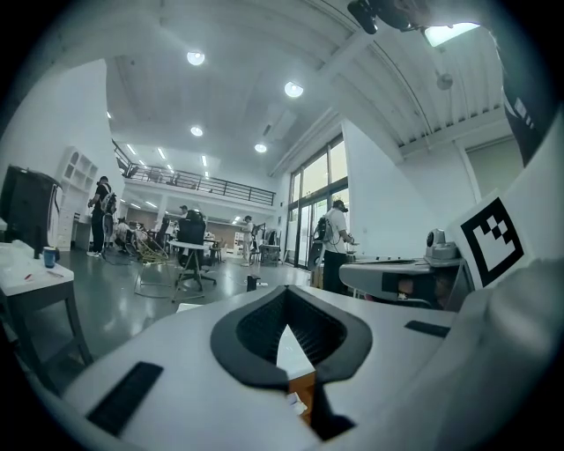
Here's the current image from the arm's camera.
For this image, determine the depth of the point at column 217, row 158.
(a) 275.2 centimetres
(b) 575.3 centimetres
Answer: (b) 575.3 centimetres
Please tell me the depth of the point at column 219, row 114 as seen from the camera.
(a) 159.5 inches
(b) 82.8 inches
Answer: (a) 159.5 inches
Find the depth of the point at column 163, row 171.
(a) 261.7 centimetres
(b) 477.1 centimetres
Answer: (b) 477.1 centimetres
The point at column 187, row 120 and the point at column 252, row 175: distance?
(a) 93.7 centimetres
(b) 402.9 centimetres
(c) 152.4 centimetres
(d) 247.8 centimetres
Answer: (b) 402.9 centimetres
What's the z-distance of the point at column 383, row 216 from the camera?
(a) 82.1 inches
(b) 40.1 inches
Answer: (a) 82.1 inches
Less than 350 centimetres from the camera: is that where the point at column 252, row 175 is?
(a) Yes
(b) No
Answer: (b) No
